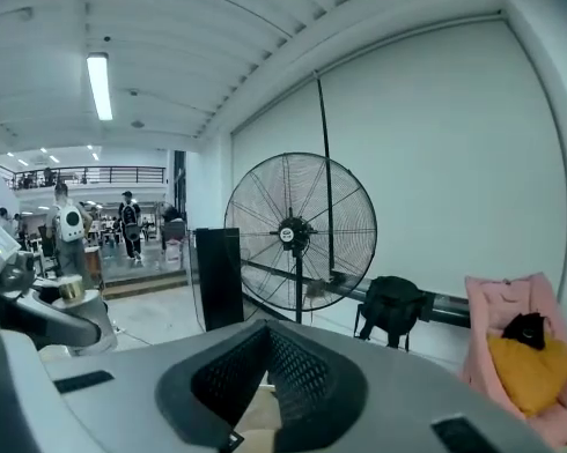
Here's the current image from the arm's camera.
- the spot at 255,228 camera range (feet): 3.1
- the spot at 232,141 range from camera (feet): 9.3
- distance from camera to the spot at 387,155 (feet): 4.0
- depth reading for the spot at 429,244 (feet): 3.3
